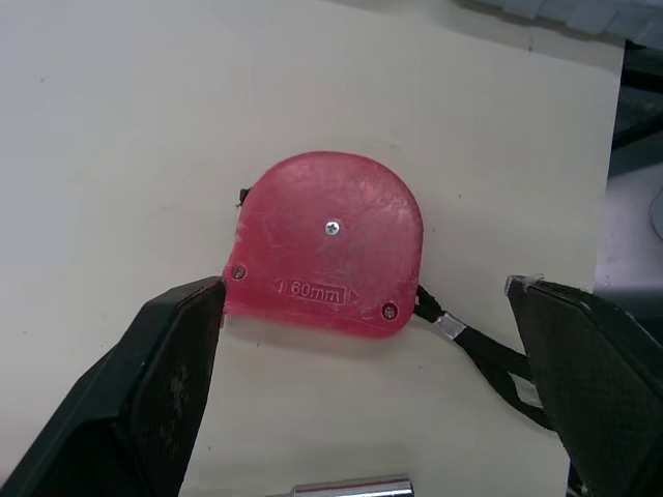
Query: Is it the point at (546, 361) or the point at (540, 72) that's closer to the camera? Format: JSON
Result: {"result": "point at (546, 361)"}
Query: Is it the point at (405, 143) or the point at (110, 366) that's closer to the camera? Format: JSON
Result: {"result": "point at (110, 366)"}
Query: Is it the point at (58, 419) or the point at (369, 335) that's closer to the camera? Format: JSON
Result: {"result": "point at (58, 419)"}
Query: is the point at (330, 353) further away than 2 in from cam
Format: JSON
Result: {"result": true}
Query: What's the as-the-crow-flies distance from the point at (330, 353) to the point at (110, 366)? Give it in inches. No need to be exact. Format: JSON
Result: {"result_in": 3}
